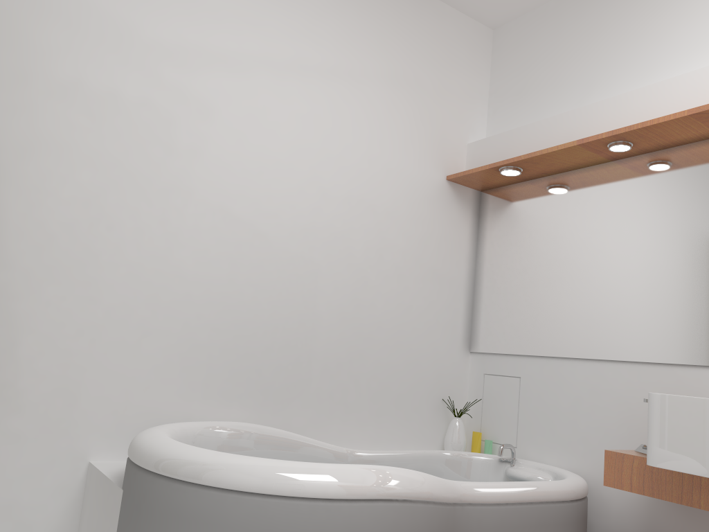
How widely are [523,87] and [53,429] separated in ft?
8.95

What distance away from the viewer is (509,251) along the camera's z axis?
124 inches

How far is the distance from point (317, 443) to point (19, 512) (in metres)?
1.06

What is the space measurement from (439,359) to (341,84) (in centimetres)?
145

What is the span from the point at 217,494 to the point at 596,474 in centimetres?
173

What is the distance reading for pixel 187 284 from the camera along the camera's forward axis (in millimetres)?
2414

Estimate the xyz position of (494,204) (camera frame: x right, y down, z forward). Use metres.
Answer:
(0.75, -0.33, 3.31)

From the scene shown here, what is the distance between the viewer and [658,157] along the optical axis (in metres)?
2.58

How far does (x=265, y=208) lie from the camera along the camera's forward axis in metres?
2.63

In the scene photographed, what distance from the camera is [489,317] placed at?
126 inches

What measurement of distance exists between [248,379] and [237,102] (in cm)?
116

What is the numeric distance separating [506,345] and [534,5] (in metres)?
1.82

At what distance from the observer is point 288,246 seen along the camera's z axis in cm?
268

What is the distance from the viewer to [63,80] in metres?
2.20

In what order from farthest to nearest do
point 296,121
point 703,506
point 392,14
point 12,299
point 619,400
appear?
point 392,14 → point 296,121 → point 619,400 → point 12,299 → point 703,506

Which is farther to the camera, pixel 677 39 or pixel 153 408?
pixel 677 39

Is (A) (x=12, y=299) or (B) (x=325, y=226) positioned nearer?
(A) (x=12, y=299)

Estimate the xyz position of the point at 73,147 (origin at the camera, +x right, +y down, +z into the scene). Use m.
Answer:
(-1.01, -0.43, 2.21)

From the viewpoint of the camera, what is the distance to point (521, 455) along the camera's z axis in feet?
9.50

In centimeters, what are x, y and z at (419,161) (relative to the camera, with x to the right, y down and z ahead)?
(34, -54, 316)

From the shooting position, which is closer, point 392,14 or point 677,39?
point 677,39

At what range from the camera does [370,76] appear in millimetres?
3013

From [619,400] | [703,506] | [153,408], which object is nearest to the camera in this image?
[703,506]
